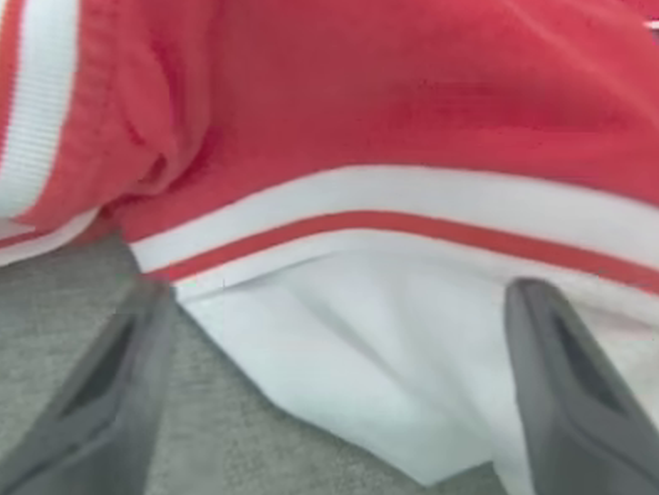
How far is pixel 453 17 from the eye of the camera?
0.427 feet

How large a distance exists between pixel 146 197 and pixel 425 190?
0.210 ft

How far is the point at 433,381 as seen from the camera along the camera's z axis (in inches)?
5.87

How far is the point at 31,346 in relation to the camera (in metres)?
0.17

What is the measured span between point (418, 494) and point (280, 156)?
72 millimetres

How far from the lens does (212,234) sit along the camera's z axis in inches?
6.58

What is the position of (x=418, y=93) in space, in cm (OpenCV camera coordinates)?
(1.5, -2.6, 14.0)

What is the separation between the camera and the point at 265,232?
0.16 m

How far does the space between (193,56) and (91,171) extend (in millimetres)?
27

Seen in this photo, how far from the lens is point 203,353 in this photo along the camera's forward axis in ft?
0.56

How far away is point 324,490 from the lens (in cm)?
15.6

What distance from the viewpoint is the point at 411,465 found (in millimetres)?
159

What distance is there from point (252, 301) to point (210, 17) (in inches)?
2.24

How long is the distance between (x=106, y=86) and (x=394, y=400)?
3.06 inches

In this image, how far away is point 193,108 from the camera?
152mm

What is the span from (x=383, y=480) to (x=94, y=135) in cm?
8.6

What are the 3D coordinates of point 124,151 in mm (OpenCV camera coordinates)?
(-37, -17, 149)

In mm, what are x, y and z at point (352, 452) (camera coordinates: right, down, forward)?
(5, 42, 163)
